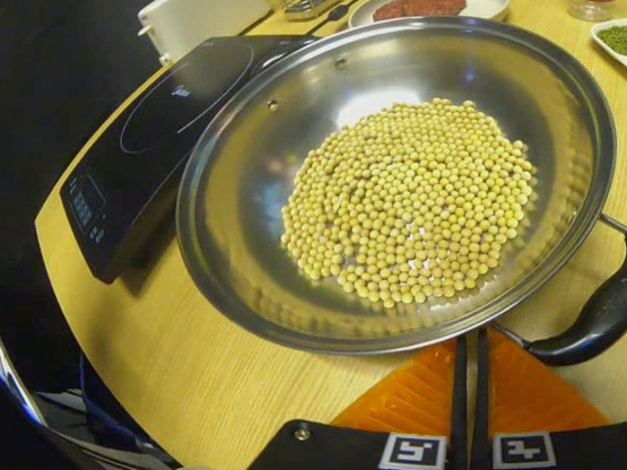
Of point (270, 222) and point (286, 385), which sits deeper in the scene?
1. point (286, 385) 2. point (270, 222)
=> 2
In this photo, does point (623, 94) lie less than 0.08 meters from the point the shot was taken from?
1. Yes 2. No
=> 2
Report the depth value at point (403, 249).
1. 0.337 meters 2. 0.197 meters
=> 2
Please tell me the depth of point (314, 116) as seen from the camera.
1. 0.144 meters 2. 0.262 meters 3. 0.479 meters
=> 2
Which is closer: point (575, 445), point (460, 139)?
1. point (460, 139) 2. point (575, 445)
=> 2
